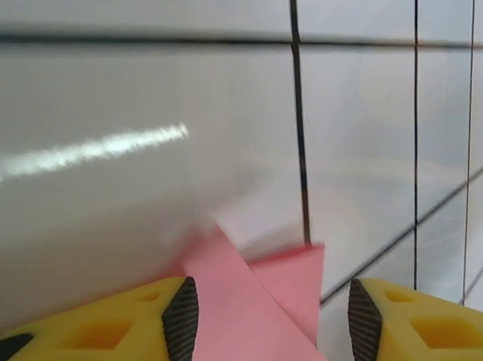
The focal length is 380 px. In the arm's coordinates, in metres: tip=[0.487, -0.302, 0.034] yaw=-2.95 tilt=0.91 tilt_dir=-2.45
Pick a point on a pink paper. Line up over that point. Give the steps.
Pink paper: at (249, 342)
Going straight down, the gripper lands at: (217, 272)
Offset right in the image ≈ 0.013 m
Offset up in the image ≈ -0.028 m
Image right, in the arm's axes = (cos(yaw), sin(yaw)) = (cos(-2.95), sin(-2.95)) = (-0.982, -0.190)
Image up, in the arm's axes = (-sin(yaw), cos(yaw)) = (0.190, -0.982)
Move = offset right * image right + offset up * image up = 0.013 * (-0.982, -0.190) + (-0.028) * (0.190, -0.982) = (-0.018, 0.025) m
Goal = tip + move = (0.487, -0.302) + (-0.018, 0.025) = (0.469, -0.277) m
Length of the move = sqrt((-0.018)^2 + 0.025^2) = 0.031 m
Lined up before moving (within 0.02 m)? 0.031 >= 0.02, so no
